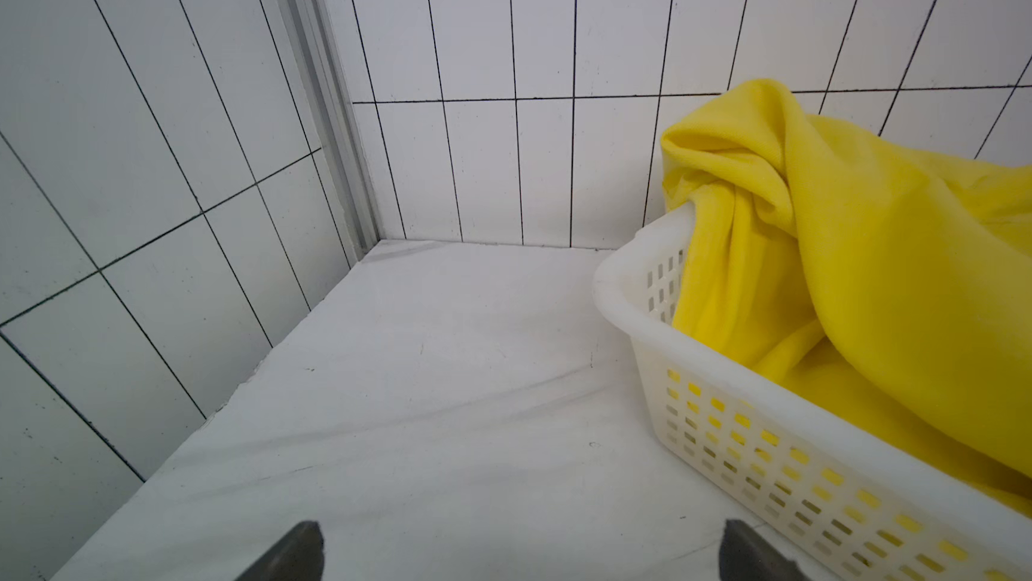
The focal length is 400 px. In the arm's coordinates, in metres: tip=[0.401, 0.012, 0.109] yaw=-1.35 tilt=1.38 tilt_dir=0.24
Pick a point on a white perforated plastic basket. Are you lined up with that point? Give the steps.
White perforated plastic basket: at (962, 566)
Going straight down, the gripper lands: below the picture
Gap right in the picture ≈ 0.137 m
Gap up in the picture ≈ 0.006 m
Picture right, in the arm's axes = (cos(yaw), sin(yaw)) = (cos(-1.35), sin(-1.35)) = (0.219, -0.976)
Picture up, in the arm's axes = (-sin(yaw), cos(yaw)) = (0.976, 0.219)
Move = gap right × picture right + gap up × picture up = 0.137 × (0.219, -0.976) + 0.006 × (0.976, 0.219) = (0.036, -0.132) m
New position = tip + move = (0.401, 0.012) + (0.036, -0.132) = (0.437, -0.120) m
Length of the move = √(0.036² + (-0.132)²) = 0.137 m
Lined up (within 0.02 m)? 0.137 ≥ 0.02, so no
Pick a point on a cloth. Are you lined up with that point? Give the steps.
Cloth: at (874, 277)
Going straight down, the gripper lands: below the picture
Gap right in the picture ≈ 0.183 m
Gap up in the picture ≈ 0.118 m
Picture right, in the arm's axes = (cos(yaw), sin(yaw)) = (cos(-1.35), sin(-1.35)) = (0.219, -0.976)
Picture up, in the arm's axes = (-sin(yaw), cos(yaw)) = (0.976, 0.219)
Move = gap right × picture right + gap up × picture up = 0.183 × (0.219, -0.976) + 0.118 × (0.976, 0.219) = (0.155, -0.153) m
New position = tip + move = (0.401, 0.012) + (0.155, -0.153) = (0.556, -0.141) m
Length of the move = √(0.155² + (-0.153)²) = 0.218 m
Lined up (within 0.02 m)? 0.218 ≥ 0.02, so no
